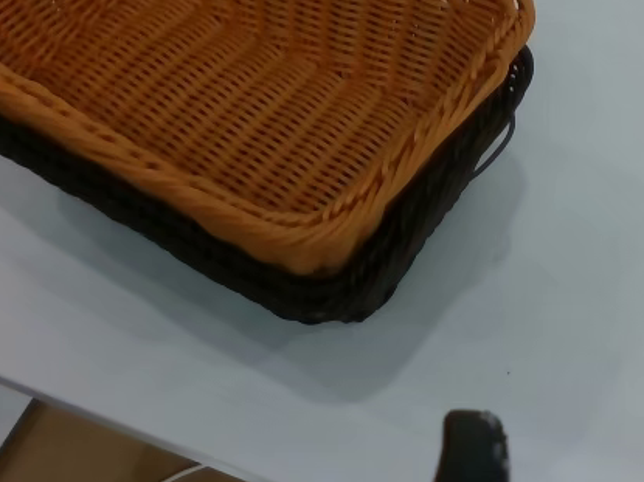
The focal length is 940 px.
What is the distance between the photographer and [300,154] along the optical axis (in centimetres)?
53.4

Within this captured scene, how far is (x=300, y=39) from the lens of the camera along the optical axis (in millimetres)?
575

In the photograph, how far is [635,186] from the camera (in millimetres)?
564

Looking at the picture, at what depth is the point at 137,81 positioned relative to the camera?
0.584 meters

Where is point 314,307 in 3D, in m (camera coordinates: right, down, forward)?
(-0.004, 0.031, 0.441)

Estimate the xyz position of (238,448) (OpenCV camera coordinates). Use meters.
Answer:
(-0.044, 0.109, 0.502)

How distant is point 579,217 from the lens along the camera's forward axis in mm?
556

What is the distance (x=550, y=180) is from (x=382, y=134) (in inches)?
4.57

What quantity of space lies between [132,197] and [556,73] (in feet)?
0.998

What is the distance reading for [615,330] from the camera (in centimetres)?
51.4

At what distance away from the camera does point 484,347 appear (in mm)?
517

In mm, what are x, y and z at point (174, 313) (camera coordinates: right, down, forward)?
(-84, 42, 551)

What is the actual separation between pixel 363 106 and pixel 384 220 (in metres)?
0.116

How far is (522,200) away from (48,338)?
0.944 ft

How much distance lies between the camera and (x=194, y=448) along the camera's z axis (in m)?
0.505

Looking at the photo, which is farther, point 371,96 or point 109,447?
point 109,447

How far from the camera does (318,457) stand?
495 millimetres

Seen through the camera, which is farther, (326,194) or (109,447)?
(109,447)

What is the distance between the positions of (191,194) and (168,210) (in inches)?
2.12

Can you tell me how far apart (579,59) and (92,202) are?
1.099 feet

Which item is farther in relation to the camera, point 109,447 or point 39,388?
point 109,447
